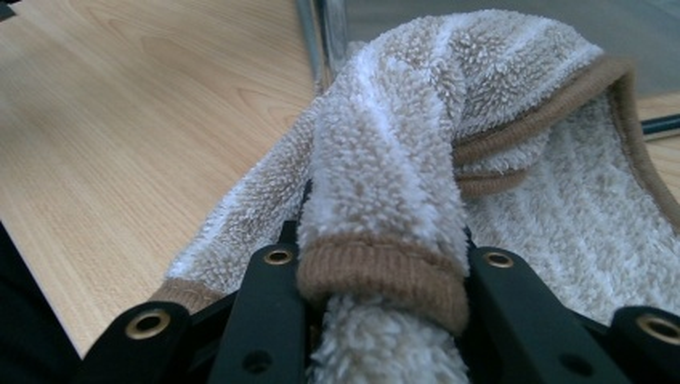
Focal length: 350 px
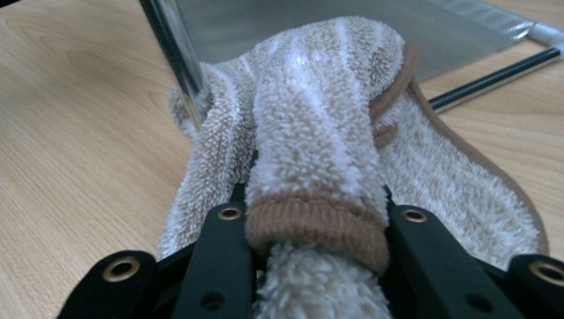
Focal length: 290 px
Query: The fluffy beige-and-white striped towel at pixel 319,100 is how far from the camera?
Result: About 9.1cm.
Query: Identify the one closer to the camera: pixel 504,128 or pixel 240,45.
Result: Pixel 504,128, by the look of it.
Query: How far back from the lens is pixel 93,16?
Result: Somewhere near 32.3cm.
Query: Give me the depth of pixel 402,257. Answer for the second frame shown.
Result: Roughly 6.5cm from the viewpoint.
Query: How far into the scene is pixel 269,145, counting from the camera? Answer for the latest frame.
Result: The depth is 8.5cm.
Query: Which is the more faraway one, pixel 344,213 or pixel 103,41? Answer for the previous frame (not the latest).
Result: Probably pixel 103,41.
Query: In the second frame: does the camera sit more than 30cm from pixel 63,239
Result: No.
